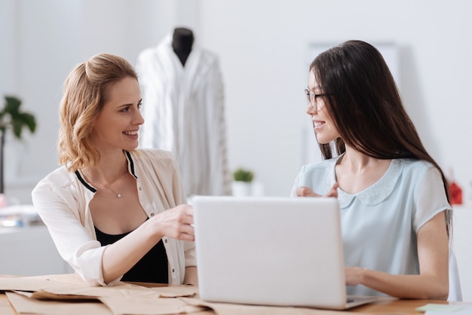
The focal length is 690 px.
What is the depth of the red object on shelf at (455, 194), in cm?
399.6
